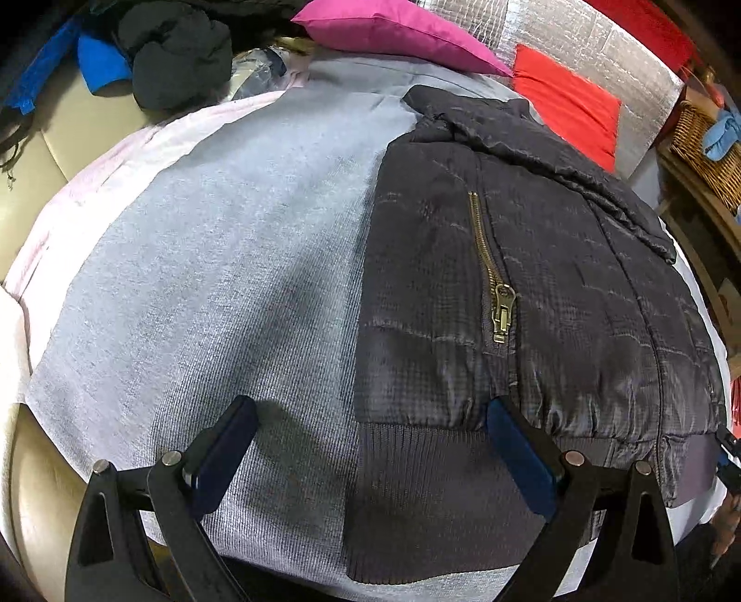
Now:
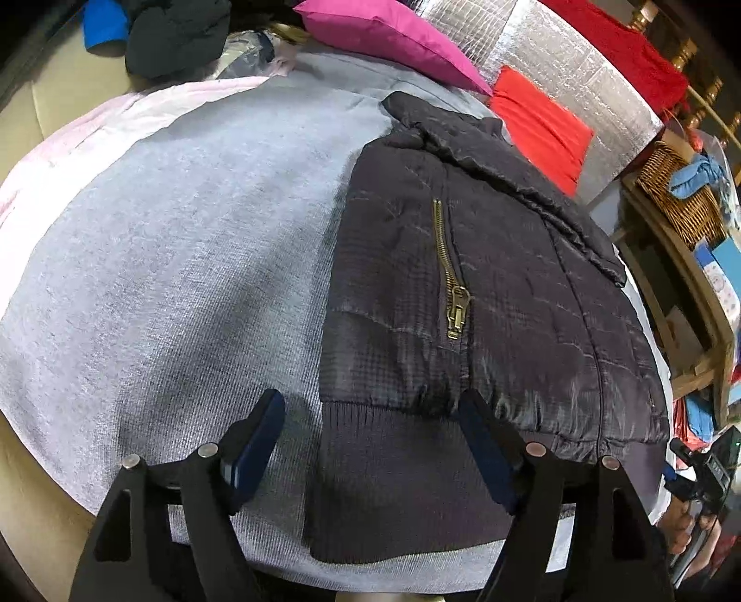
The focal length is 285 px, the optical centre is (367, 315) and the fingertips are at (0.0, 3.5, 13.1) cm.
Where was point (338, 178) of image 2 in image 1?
[365, 182]
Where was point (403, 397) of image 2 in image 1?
[444, 414]
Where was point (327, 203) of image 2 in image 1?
[354, 210]
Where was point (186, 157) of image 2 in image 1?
[209, 181]
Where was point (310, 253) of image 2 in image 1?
[340, 264]
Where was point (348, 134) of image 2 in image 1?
[372, 136]
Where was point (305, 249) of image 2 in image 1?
[335, 261]
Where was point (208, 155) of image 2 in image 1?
[231, 176]
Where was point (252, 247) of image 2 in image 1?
[277, 265]
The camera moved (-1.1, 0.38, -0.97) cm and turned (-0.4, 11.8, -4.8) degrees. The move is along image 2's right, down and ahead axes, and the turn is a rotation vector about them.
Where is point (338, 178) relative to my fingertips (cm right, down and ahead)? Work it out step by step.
Same point in image 1: (365, 182)
Lens distortion: too large to triangulate
Estimated depth: about 20.1 cm
Right of the camera: about -2.2 cm
Down from the camera: about -10.5 cm
Offset = (right, down, depth) - fingertips = (-2.2, -10.5, 20.1) - (0.0, 3.5, 13.1) = (-2.2, -14.0, 7.0) cm
Between the fingers? no
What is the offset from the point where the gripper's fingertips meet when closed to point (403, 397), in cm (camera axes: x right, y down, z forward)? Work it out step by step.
Same point in image 1: (444, 414)
Lens distortion: small
Without the rotation = (444, 414) rotated by (0.4, -11.8, 4.8) degrees = (375, 412)
Shift in x = 375 - 403 = -28 px
Pixels from centre = 375 - 367 = 8 px
Depth = (focal length * move right - pixels from centre * move ahead) / shift = (285 * (-1.1) - 8 * (-0.97)) / (-28) = (-313.5 - (-7.76)) / (-28) = -305.74 / (-28) = 10.9 cm
Right of the camera: about 1.4 cm
Down from the camera: about 3.3 cm
Offset = (right, down, depth) - fingertips = (1.4, 3.3, 10.9) - (0.0, 3.5, 13.1) = (1.4, -0.2, -2.2) cm
Between the fingers? yes
